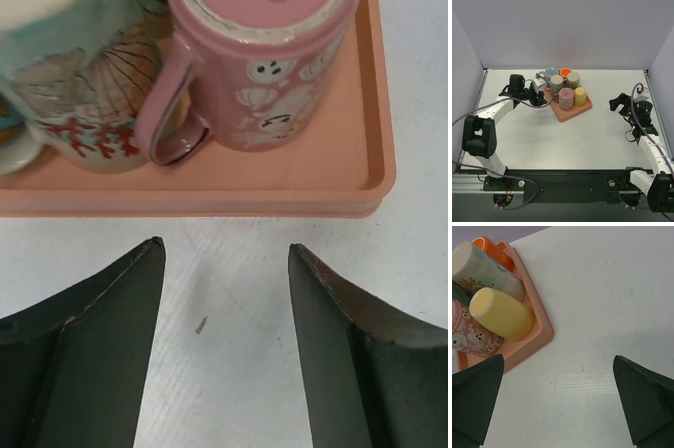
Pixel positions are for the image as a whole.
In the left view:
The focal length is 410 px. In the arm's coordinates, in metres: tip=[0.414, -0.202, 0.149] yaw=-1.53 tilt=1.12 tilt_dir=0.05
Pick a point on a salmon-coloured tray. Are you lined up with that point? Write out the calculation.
Salmon-coloured tray: at (219, 197)
Spot straight below the gripper: (235, 273)
Gap right in the image ≈ -0.009 m
Gap up in the image ≈ 0.044 m
Image right, in the arm's axes = (cos(yaw), sin(yaw)) = (cos(-1.53), sin(-1.53)) = (0.041, -0.999)
Image up, in the arm's axes = (-sin(yaw), cos(yaw)) = (0.999, 0.041)
Move = gap right × image right + gap up × image up = -0.009 × (0.041, -0.999) + 0.044 × (0.999, 0.041) = (0.044, 0.011) m
New position = tip + move = (0.414, -0.202) + (0.044, 0.011) = (0.458, -0.191) m
Distance to move = √(0.044² + 0.011²) = 0.045 m
Lined up (within 0.02 m)? 0.045 ≥ 0.02, so no
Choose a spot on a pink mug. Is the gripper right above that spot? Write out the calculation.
Pink mug: at (265, 51)
Spot straight below the gripper: (235, 273)
Gap right in the image ≈ 0.015 m
Gap up in the image ≈ 0.082 m
Image right, in the arm's axes = (cos(yaw), sin(yaw)) = (cos(-1.53), sin(-1.53)) = (0.041, -0.999)
Image up, in the arm's axes = (-sin(yaw), cos(yaw)) = (0.999, 0.041)
Move = gap right × image right + gap up × image up = 0.015 × (0.041, -0.999) + 0.082 × (0.999, 0.041) = (0.083, -0.012) m
New position = tip + move = (0.414, -0.202) + (0.083, -0.012) = (0.497, -0.214) m
Distance to move = √(0.083² + (-0.012)²) = 0.084 m
Lined up (within 0.02 m)? 0.084 ≥ 0.02, so no
